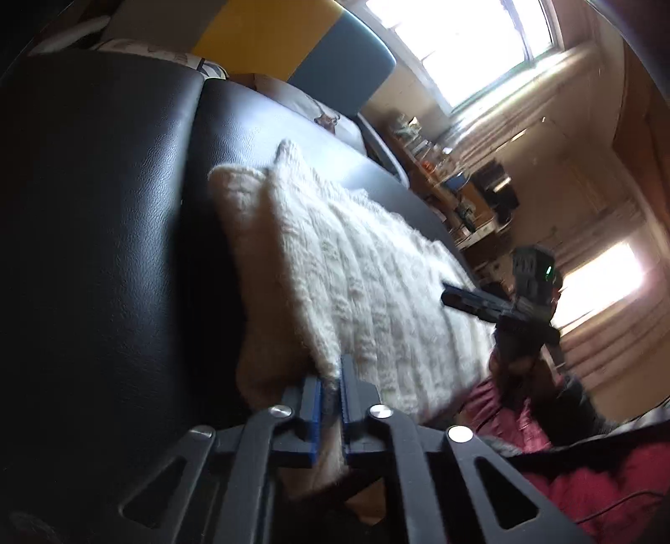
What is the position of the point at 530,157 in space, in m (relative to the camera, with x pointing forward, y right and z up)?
(1.873, 2.177, 1.451)

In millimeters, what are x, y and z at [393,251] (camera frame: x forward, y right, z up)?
(234, 59, 37)

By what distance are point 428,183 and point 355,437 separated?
1389 millimetres

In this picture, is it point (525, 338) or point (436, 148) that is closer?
point (525, 338)

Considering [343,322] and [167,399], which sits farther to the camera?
[343,322]

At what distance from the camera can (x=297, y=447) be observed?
0.228 ft

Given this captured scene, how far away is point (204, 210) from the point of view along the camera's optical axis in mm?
166

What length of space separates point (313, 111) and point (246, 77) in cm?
28.9

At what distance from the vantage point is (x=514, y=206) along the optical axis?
2.223m

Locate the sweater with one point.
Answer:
(356,260)

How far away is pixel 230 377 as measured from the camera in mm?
126

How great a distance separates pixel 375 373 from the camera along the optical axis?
153 mm

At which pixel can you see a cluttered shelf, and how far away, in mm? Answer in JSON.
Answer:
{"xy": [440, 176], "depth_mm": 1569}

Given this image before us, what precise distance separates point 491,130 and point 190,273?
200.8 centimetres

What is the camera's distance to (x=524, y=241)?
2423 millimetres

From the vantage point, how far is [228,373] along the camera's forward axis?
12.7 cm

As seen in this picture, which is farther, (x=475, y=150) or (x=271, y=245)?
(x=475, y=150)

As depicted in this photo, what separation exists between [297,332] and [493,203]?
116.29 inches

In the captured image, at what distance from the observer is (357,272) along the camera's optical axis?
176mm
